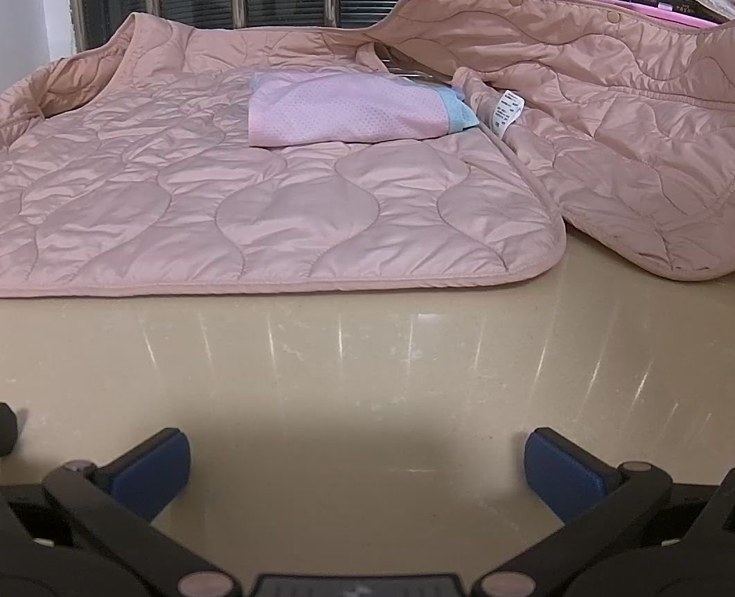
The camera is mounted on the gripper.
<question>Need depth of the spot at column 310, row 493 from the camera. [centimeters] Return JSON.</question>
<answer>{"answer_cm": 14.4}</answer>
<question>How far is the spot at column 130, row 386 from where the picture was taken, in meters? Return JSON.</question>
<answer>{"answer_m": 0.177}</answer>
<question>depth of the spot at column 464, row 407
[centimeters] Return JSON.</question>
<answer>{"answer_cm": 17.2}</answer>
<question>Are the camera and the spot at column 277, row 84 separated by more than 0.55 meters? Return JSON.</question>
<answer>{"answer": false}</answer>
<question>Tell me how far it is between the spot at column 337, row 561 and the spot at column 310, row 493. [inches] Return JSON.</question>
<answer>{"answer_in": 0.9}</answer>
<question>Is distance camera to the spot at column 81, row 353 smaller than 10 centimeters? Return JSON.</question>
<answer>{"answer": false}</answer>
